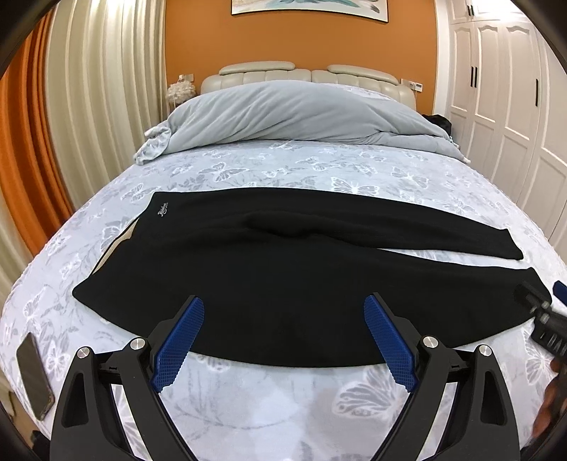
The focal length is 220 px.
Q1. Which lies at the greater depth: pixel 149,133 or pixel 215,189?
A1. It would be pixel 149,133.

Q2. Please determine how far apart pixel 215,189 and pixel 282,337 are.
A2. I'd say 40.6 centimeters.

Q3. In terms of distance from the camera, does pixel 211,406 exceed pixel 158,378? (yes/no)
A3. Yes

Q4. How far would I have to move to get from pixel 211,406 to pixel 195,292 in a straight line?
A4. The distance is about 14.9 centimeters.

